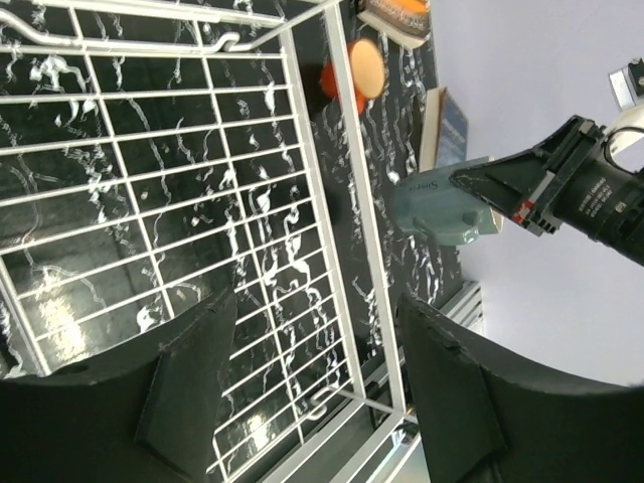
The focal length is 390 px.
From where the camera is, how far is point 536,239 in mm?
725

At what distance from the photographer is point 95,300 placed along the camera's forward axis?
289 millimetres

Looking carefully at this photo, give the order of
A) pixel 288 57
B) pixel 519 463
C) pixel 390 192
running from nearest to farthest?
pixel 519 463, pixel 288 57, pixel 390 192

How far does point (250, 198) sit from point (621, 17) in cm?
58.9

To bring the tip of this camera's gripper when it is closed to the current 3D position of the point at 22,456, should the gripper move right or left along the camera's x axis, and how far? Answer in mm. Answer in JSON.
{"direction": "left", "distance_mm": 34}

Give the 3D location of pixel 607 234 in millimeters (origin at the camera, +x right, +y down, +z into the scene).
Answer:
(226, -8, 309)

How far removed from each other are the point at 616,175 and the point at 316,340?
334mm

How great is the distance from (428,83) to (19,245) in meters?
0.600

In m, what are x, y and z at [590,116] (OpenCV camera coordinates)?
(0.420, -0.203, 0.611)

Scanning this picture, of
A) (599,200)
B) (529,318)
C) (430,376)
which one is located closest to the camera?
(430,376)

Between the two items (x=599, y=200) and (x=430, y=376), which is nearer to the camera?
(x=430, y=376)

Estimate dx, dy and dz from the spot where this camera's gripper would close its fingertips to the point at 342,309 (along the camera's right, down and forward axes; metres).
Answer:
(0.023, 0.050, 0.278)

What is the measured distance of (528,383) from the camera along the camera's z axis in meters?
0.063

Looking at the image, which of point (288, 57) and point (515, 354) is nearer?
point (515, 354)

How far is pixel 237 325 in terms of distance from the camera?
0.384m

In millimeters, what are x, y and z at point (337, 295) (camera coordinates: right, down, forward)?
(15, 54, 425)

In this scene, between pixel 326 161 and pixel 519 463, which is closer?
pixel 519 463

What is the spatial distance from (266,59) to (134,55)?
0.139 metres

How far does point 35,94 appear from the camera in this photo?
258 mm

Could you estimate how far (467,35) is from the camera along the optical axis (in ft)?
2.254

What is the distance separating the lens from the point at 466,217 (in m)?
0.392

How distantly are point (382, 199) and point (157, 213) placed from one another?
32.5 centimetres

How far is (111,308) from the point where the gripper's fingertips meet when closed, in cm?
22.0

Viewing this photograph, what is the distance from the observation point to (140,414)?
68 millimetres

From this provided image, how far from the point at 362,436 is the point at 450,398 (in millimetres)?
505

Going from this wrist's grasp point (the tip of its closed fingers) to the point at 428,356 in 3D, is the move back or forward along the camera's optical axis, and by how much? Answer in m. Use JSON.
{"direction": "back", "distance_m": 0.041}

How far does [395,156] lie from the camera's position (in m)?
0.580
